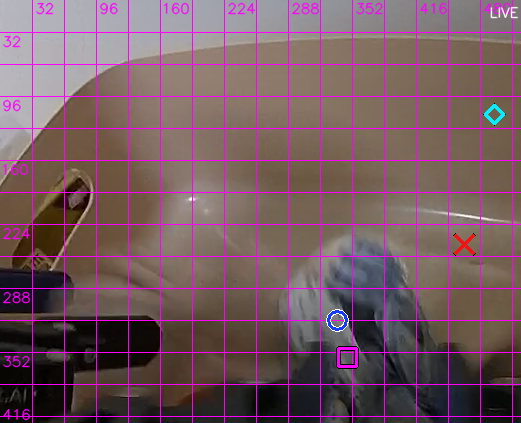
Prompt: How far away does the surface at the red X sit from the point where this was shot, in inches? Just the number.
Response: 11.5

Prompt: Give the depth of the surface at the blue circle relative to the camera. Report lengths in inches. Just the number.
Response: 4.8

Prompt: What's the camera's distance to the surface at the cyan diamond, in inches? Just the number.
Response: 10.0

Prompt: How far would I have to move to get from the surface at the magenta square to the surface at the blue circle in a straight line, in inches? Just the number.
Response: 0.3

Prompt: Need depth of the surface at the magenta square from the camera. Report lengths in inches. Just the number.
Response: 4.6

